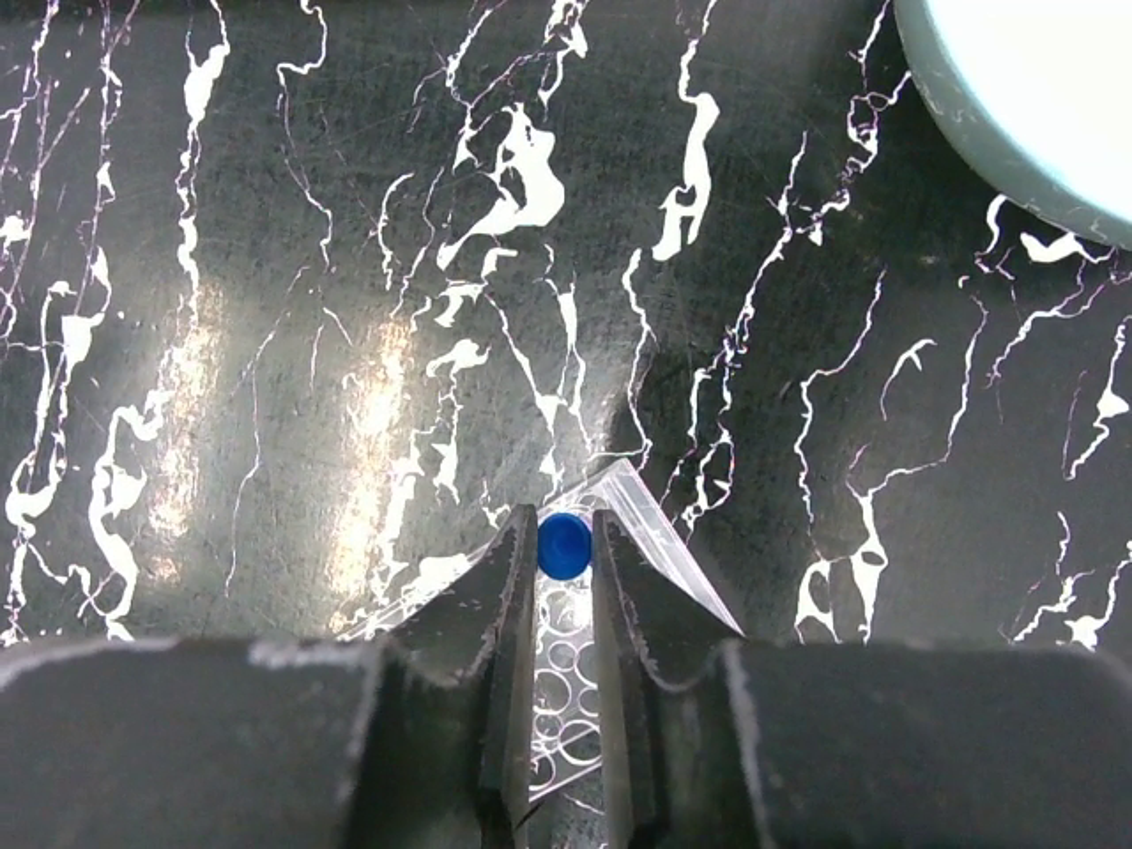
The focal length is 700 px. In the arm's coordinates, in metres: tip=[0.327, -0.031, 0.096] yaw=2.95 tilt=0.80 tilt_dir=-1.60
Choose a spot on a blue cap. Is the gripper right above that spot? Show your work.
Blue cap: at (563, 535)
Spot straight below the gripper: (564, 522)
Gap right in the picture: about 0.000 m
Gap up in the picture: about -0.002 m
Picture right, in the arm's axes = (cos(yaw), sin(yaw)) = (cos(2.95), sin(2.95)) = (-0.982, 0.190)
Picture up, in the arm's axes = (-sin(yaw), cos(yaw)) = (-0.190, -0.982)
Move = gap right * picture right + gap up * picture up = 0.000 * (-0.982, 0.190) + (-0.002) * (-0.190, -0.982) = (0.000, 0.002) m
Target = tip + move = (0.327, -0.031) + (0.000, 0.002) = (0.327, -0.029) m
Length of the move = sqrt(0.000^2 + 0.002^2) = 0.002 m
Lined up (within 0.02 m)? 0.002 < 0.02, so yes
